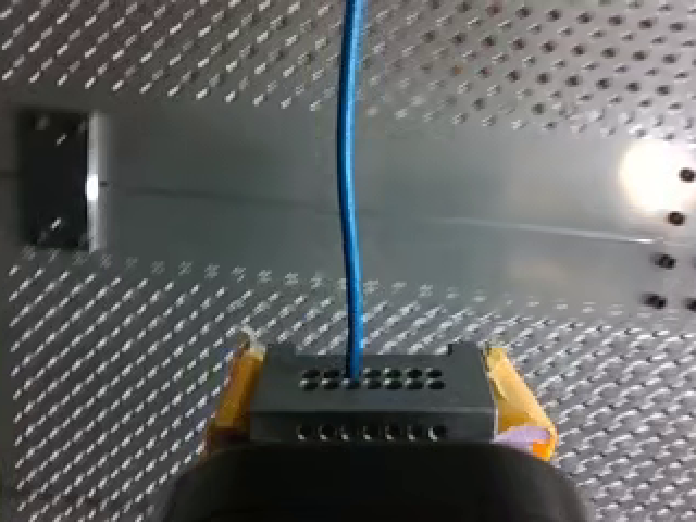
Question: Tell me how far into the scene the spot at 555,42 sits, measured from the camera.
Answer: I'd say 43.6 cm.

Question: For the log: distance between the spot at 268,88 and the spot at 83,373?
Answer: Roughly 26.4 cm in a straight line.

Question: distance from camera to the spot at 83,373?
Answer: About 51.8 cm from the camera.

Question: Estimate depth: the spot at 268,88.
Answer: That's 45.8 cm.

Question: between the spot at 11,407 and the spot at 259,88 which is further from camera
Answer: It's the spot at 11,407.

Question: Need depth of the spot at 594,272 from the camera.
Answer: It's about 46.8 cm away.

